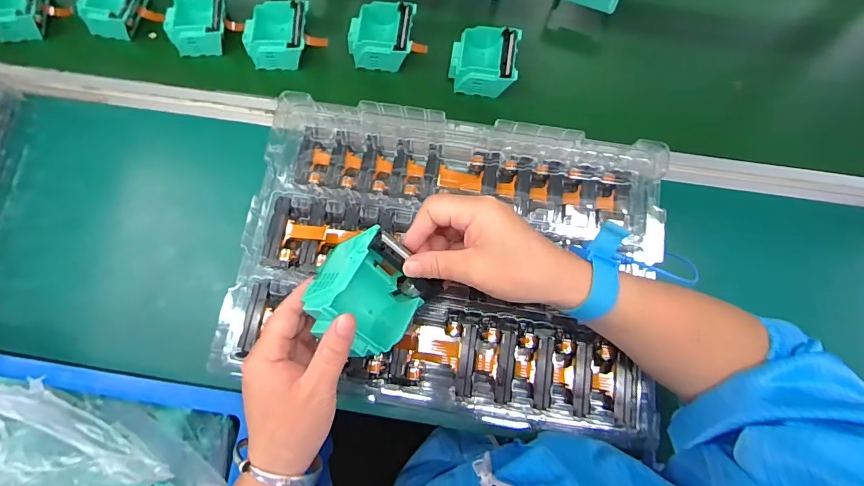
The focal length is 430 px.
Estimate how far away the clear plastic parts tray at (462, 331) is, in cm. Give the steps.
Opposite edges: (209, 348), (660, 420)
Physical span ≈ 43.0 cm
Span in pixels = sqrt((660 - 209)^2 + (420 - 348)^2) = 457 px
Depth = focal length * physical span / span in pixels = 430 * 43.0 / 457 = 40.5 cm
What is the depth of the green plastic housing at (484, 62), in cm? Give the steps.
Opposite edges: (448, 71), (518, 71)
Physical span ≈ 8.7 cm
Span in pixels = 518 - 448 = 70 px
Depth = focal length * physical span / span in pixels = 430 * 8.7 / 70 = 53.4 cm
